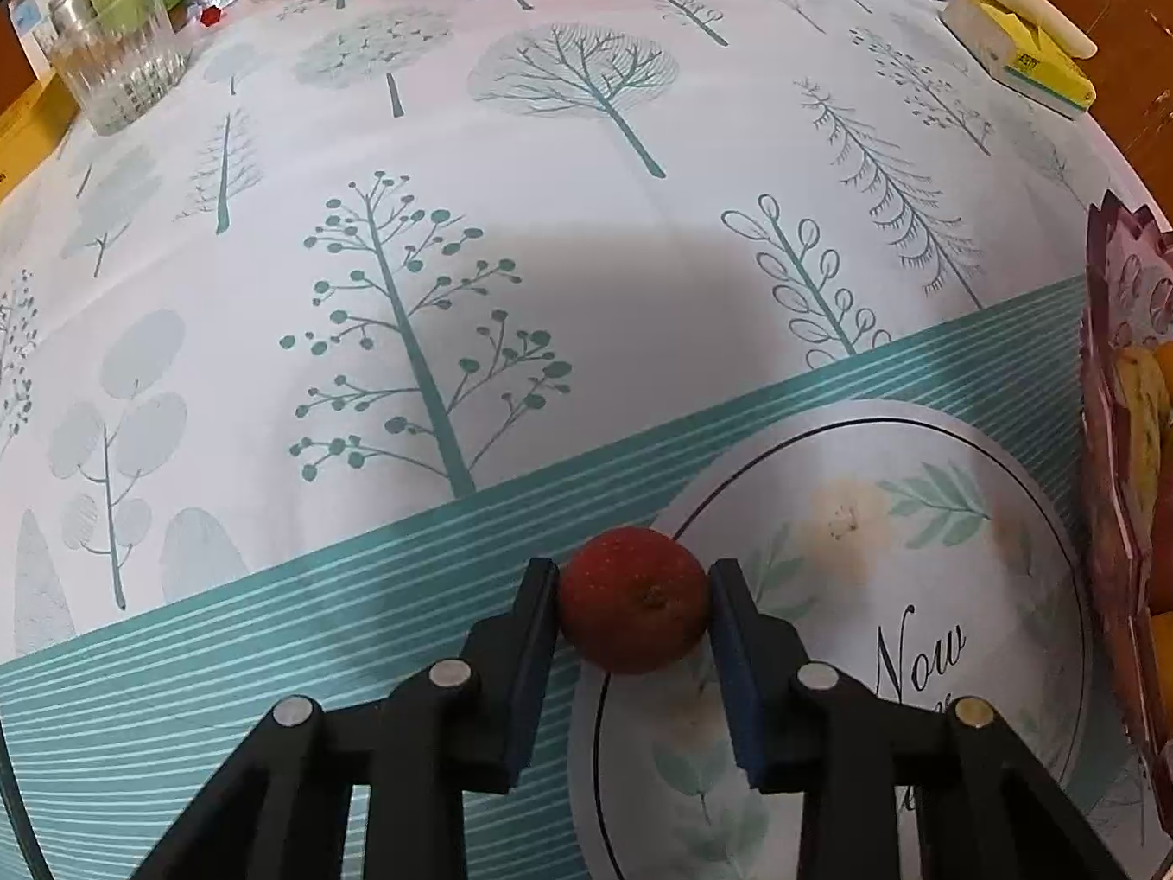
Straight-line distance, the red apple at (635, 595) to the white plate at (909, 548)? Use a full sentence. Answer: The red apple at (635, 595) and the white plate at (909, 548) are 3.7 inches apart.
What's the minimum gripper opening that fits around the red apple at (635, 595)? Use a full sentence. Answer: To fit around the red apple at (635, 595), the fingers should spread 1.2 inches.
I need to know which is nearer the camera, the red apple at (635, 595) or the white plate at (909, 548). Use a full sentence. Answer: Comparing the red apple at (635, 595) and the white plate at (909, 548), the smaller distance from the camera belongs to the red apple.
